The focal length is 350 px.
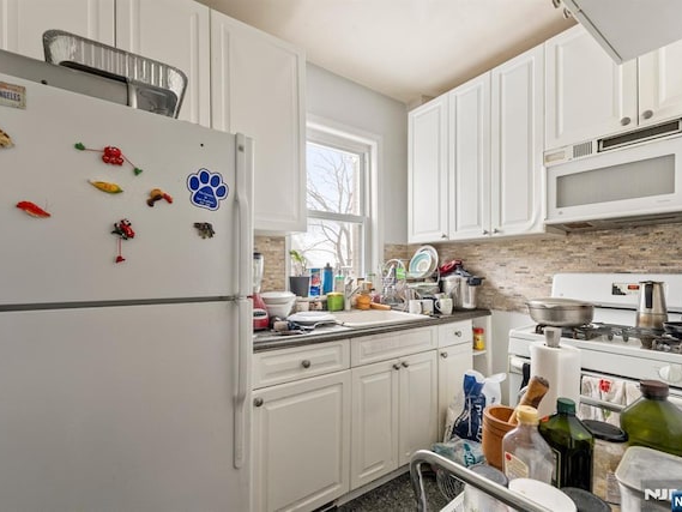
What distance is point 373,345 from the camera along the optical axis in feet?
5.85

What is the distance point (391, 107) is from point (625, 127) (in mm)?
1621

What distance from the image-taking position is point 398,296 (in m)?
2.57

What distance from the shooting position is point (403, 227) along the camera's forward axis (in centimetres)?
293

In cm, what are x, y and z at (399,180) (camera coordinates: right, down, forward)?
(48, -63, 294)

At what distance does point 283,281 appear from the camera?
2228 millimetres

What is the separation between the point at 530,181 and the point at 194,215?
6.12ft

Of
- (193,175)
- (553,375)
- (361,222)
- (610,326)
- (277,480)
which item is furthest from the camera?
(361,222)

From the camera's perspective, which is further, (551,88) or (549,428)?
(551,88)

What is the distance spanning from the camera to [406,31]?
2.08m

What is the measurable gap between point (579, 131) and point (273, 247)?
1.79 metres

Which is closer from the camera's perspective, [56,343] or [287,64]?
[56,343]

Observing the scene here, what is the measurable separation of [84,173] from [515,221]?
210cm

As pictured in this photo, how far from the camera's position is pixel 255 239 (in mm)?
2110

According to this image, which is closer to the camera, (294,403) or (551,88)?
(294,403)

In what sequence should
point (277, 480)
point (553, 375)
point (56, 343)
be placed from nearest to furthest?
point (553, 375)
point (56, 343)
point (277, 480)

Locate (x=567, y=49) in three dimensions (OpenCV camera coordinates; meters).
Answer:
(1.21, -1.10, 1.92)

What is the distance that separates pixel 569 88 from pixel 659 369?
1.44m

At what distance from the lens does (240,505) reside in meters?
1.14

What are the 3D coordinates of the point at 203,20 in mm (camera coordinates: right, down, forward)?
(-643, -1094, 1625)

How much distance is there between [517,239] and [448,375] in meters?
1.02

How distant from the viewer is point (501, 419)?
681 mm

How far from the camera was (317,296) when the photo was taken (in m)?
2.34
